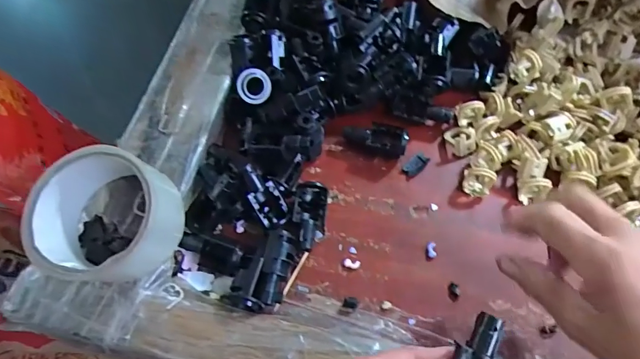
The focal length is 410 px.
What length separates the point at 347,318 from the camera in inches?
11.73

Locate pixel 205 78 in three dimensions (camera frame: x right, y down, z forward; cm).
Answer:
(-10.0, -8.8, 36.0)

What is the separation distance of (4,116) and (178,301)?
1.340 feet

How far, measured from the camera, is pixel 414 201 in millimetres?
341

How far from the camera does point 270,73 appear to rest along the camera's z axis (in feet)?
1.11

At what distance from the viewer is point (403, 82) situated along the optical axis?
1.161 ft

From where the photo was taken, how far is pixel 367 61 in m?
0.35

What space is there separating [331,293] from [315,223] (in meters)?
0.05

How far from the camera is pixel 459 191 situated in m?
0.34

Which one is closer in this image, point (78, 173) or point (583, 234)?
point (583, 234)

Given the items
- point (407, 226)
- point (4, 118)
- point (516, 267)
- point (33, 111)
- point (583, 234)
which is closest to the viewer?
point (583, 234)

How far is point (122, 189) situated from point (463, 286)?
0.27 m

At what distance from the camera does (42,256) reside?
26.5 cm

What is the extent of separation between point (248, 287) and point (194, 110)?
0.16 m

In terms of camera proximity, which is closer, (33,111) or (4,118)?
(4,118)

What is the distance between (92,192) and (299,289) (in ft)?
0.59

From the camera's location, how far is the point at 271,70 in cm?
34.0

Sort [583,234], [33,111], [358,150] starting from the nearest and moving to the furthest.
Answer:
[583,234], [358,150], [33,111]

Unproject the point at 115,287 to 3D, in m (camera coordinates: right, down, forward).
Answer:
(-0.149, 0.079, 0.302)

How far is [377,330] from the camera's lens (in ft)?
0.96

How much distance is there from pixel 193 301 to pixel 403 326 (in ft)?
0.50

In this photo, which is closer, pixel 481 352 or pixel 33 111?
pixel 481 352

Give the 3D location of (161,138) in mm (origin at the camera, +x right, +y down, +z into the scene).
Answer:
(-130, -34, 340)
